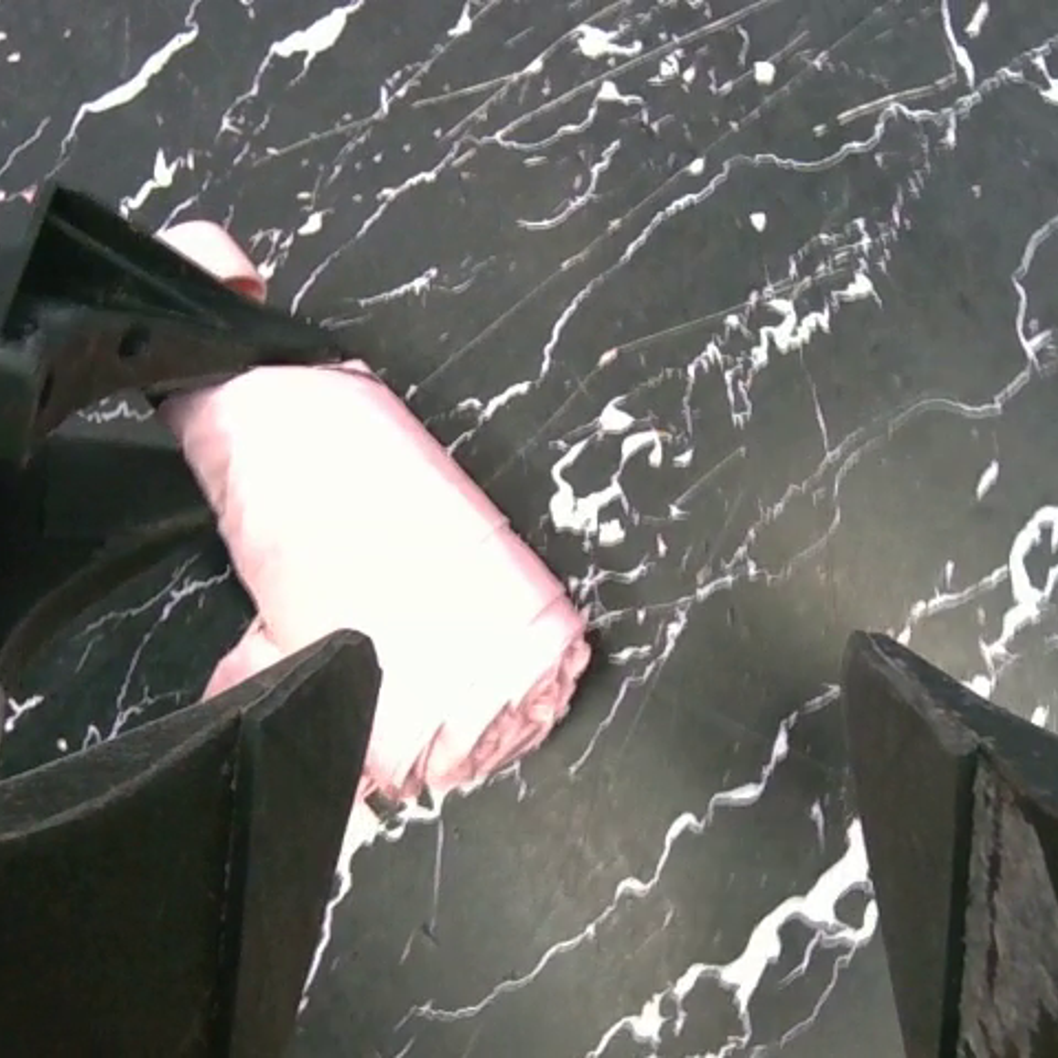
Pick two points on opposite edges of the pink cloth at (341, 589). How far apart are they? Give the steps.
Physical span ≈ 12.7 cm
Edges: (172, 401), (501, 767)
Span in pixels = √((501 − 172)² + (767 − 401)²) = 492 px
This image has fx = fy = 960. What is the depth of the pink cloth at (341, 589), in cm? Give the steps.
Distance = focal length × physical span ÷ span in pixels = 960 × 12.7 ÷ 492 = 24.8 cm
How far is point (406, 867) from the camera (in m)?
0.280
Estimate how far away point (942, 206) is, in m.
0.279
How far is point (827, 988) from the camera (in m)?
0.256
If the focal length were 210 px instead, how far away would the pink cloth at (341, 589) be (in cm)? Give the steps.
Distance = focal length × physical span ÷ span in pixels = 210 × 12.7 ÷ 492 = 5.4 cm
